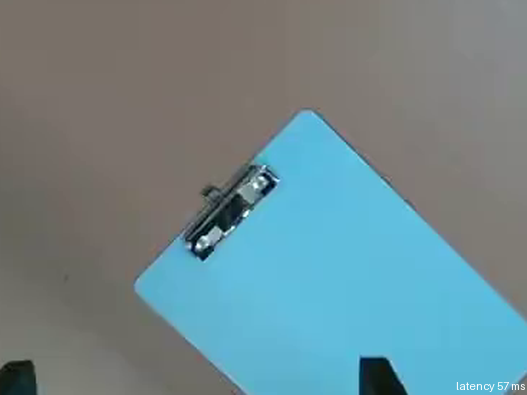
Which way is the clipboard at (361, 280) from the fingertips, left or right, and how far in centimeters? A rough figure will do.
right 12

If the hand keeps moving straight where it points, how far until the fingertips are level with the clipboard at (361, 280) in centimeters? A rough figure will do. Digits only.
33

